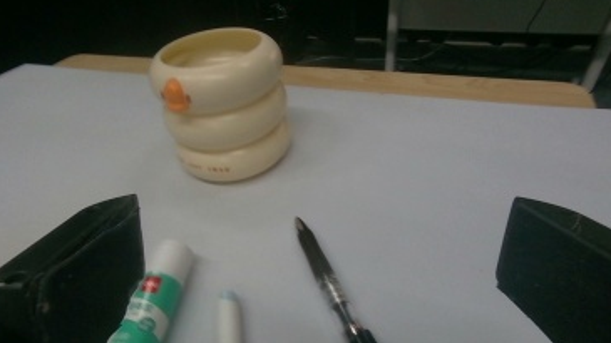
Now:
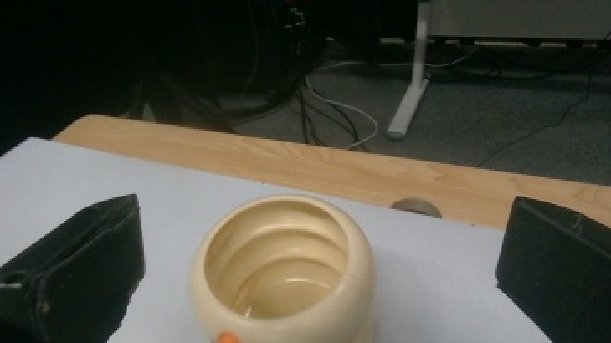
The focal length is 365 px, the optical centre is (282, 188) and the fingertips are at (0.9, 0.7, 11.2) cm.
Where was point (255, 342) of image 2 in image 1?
[190, 81]
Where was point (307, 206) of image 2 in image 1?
[238, 35]
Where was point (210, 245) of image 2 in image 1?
[167, 49]
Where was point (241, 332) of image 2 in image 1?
[182, 75]
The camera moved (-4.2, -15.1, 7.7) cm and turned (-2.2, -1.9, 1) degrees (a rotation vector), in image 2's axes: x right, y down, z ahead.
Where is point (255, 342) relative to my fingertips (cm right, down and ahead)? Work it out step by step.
In image 1: (190, 81)
Lens distortion: small
With the camera's turn undone = (190, 81) rotated by (2.2, 1.9, -1) degrees = (200, 68)
Shift in y = 68 − 342 = -274 px
Pixels from centre = 68 − 188 = -120 px
Depth = (focal length × move down − pixels from centre × move ahead) / shift = (365 × (-15.1) − (-120) × 7.7) / (-274) = (-5511.5 − (-924)) / (-274) = -4587.5 / (-274) = 16.7 cm
Right of the camera = (x − centre x) × depth / focal length = (255 − 282) × 16.7 / 365 = -1.2 cm
Down from the camera = (y − centre y) × depth / focal length = (342 − 188) × 16.7 / 365 = 7.0 cm
Offset = (right, down, depth) − fingertips = (-1.2, 7.0, 16.7) − (0.9, 0.7, 11.2) = (-2.1, 6.3, 5.5) cm
Between the fingers? no
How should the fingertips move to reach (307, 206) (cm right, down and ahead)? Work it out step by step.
In image 1: (238, 35)
Lens distortion: small
With the camera's turn undone = (238, 35) rotated by (2.2, 1.9, -1) degrees = (247, 20)
Shift in y = 20 − 206 = -186 px
Pixels from centre = 20 − 188 = -168 px
Depth = (focal length × move down − pixels from centre × move ahead) / shift = (365 × (-15.1) − (-168) × 7.7) / (-186) = (-5511.5 − (-1293.6)) / (-186) = -4217.9 / (-186) = 22.7 cm
Right of the camera = (x − centre x) × depth / focal length = (307 − 282) × 22.7 / 365 = 1.6 cm
Down from the camera = (y − centre y) × depth / focal length = (206 − 188) × 22.7 / 365 = 1.1 cm
Offset = (right, down, depth) − fingertips = (1.6, 1.1, 22.7) − (0.9, 0.7, 11.2) = (0.7, 0.4, 11.5) cm
Between the fingers? no
